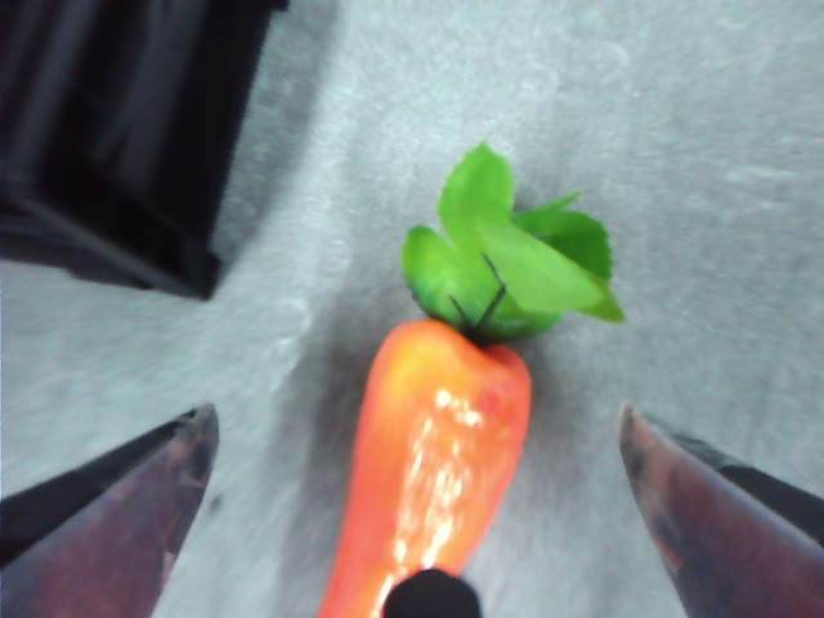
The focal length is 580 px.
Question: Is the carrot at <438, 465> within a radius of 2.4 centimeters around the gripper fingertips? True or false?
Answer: true

